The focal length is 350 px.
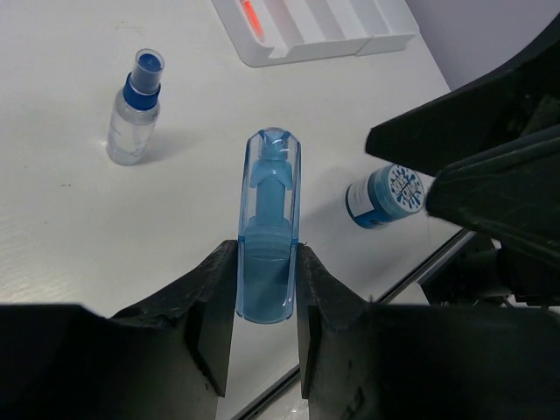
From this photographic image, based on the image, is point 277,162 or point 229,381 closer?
point 277,162

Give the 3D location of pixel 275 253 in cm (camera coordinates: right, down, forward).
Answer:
(-0.2, 1.6, 13.9)

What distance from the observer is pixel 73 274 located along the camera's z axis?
0.264 metres

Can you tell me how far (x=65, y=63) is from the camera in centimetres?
30.6

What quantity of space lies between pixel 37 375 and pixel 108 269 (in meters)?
0.272

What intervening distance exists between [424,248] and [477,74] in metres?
0.393

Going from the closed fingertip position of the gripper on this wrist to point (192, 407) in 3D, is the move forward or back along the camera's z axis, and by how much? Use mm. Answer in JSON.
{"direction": "back", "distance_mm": 70}

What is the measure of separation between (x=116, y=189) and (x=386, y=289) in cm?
32.3

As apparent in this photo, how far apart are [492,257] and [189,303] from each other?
0.480m

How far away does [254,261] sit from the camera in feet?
0.456

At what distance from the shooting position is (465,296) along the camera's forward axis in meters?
0.477

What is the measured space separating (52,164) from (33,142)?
0.023m

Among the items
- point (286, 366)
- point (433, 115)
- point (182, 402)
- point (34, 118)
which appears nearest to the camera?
point (182, 402)

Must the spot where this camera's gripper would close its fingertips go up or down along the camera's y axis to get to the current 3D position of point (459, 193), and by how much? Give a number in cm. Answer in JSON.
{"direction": "up", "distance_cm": 2.2}

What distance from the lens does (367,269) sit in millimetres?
418

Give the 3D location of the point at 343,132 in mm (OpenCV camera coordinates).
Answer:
(86, -109, 465)

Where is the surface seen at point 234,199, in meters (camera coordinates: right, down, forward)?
(-0.046, -0.014, 0.354)

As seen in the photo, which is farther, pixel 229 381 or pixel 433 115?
pixel 229 381

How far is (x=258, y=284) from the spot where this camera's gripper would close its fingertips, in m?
0.016

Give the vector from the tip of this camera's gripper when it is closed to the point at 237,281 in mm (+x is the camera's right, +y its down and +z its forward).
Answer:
(-12, 12, -6)

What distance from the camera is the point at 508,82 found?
144mm

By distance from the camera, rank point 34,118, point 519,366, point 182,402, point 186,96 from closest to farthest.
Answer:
point 519,366
point 182,402
point 34,118
point 186,96

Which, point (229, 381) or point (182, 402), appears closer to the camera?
point (182, 402)

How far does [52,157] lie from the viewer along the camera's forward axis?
11.00 inches

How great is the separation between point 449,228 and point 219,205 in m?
0.371

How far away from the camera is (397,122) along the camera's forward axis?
0.151m

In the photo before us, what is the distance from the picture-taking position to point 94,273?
271 millimetres
